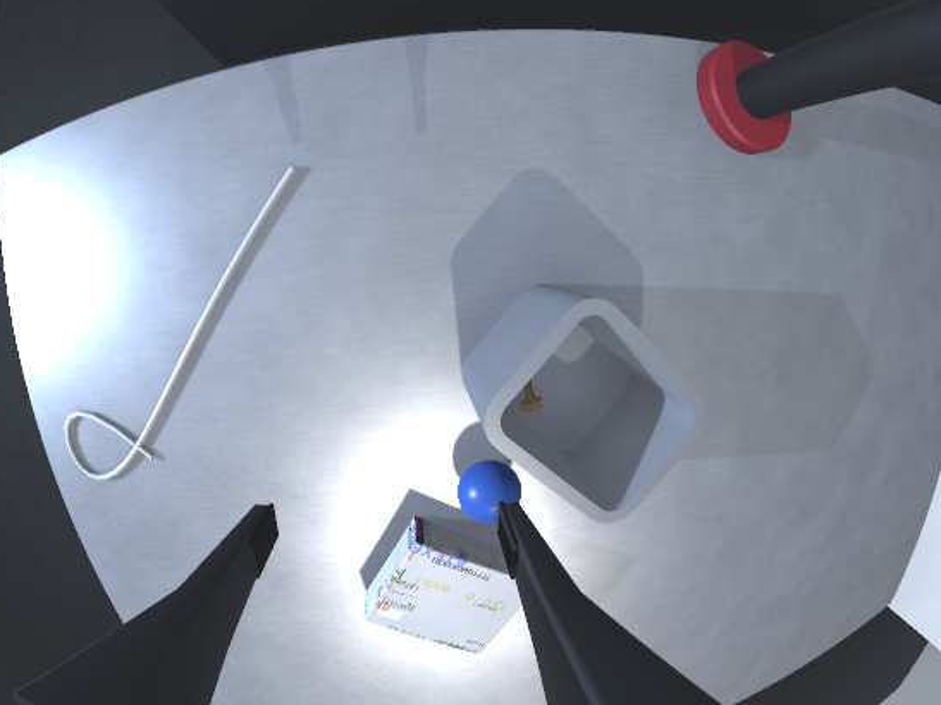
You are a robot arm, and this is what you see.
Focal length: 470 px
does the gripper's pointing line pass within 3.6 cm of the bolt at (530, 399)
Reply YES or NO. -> NO
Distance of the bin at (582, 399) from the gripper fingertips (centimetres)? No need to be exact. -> 21
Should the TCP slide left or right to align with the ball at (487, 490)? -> right
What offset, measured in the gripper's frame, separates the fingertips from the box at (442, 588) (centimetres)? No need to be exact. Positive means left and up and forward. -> [-3, -15, 14]
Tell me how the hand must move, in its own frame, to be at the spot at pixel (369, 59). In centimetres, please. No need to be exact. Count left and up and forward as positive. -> [2, 20, 17]
